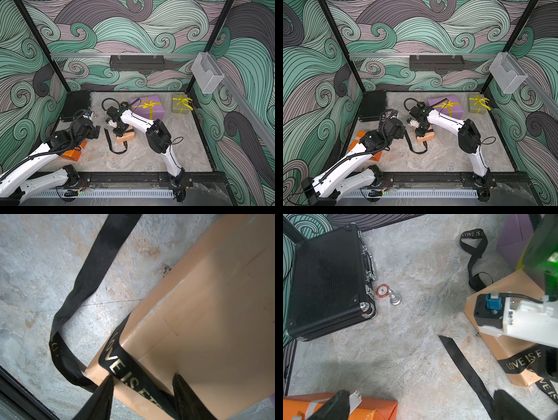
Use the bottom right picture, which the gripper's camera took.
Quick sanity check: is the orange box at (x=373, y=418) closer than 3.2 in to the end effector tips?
No.

